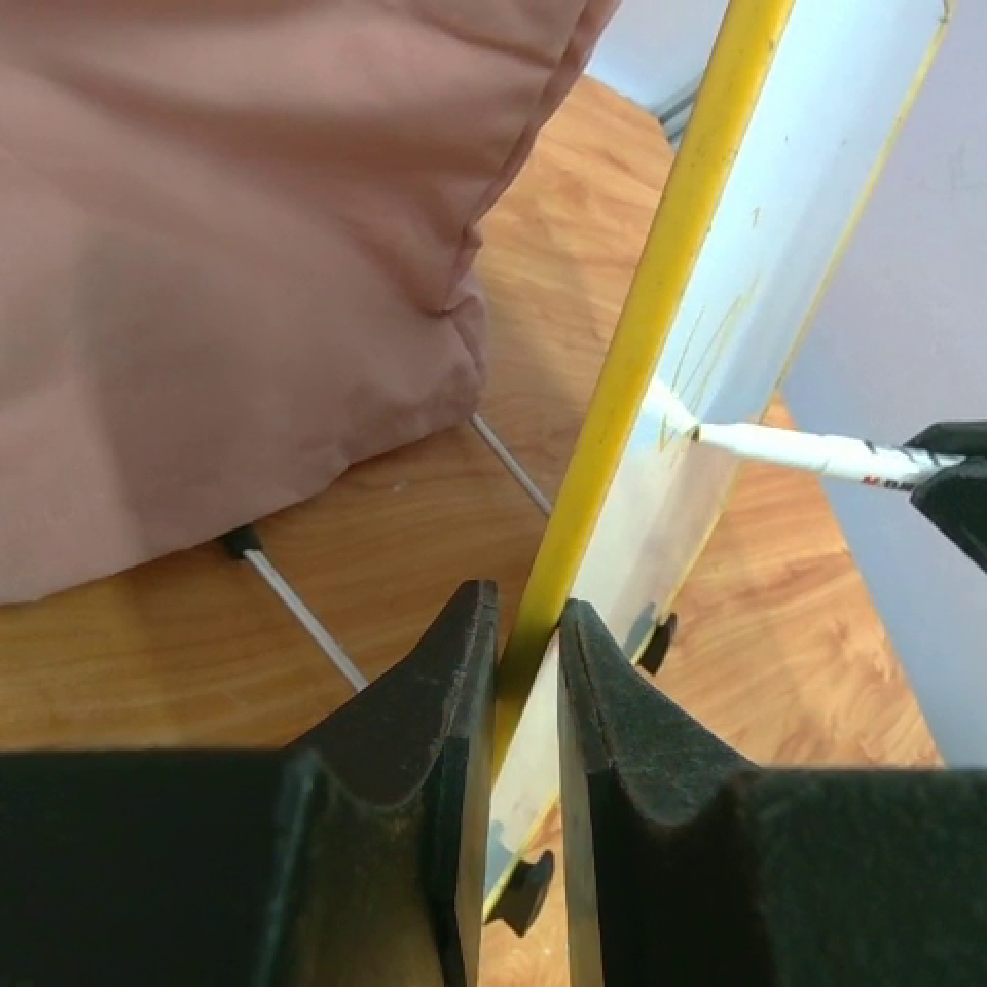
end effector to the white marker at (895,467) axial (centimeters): 5
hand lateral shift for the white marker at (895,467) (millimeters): 80 to the right
